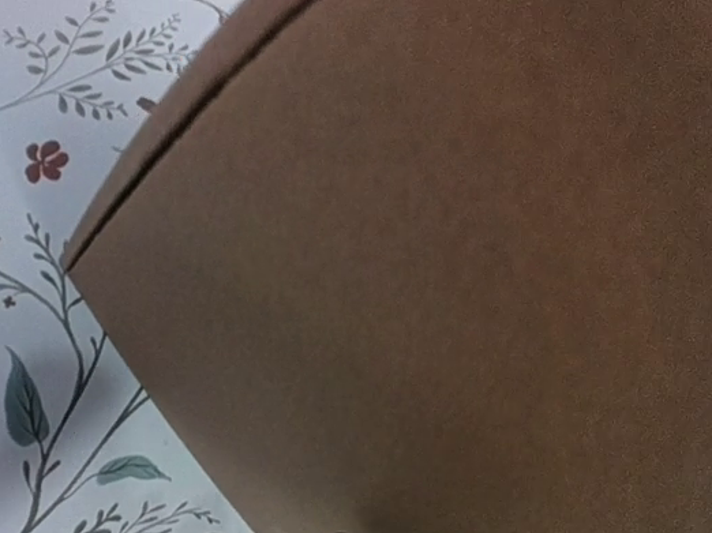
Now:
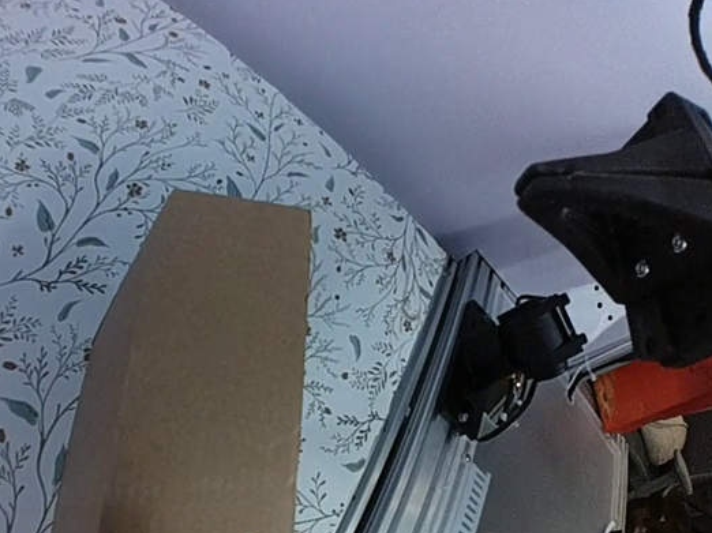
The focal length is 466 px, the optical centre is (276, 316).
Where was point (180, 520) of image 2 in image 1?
moved
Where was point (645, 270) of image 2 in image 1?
moved
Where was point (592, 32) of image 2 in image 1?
out of view
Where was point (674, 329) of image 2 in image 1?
moved
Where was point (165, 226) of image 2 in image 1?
moved
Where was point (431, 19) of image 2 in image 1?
out of view
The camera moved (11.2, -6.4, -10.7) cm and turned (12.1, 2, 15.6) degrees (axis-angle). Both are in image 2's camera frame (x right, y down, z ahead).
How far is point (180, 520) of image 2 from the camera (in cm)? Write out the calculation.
Match in image 1: it moved, so can't triangulate
Depth: about 12.8 cm
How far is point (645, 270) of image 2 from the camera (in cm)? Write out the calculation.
Match in image 1: it moved, so can't triangulate
Depth: about 13.8 cm
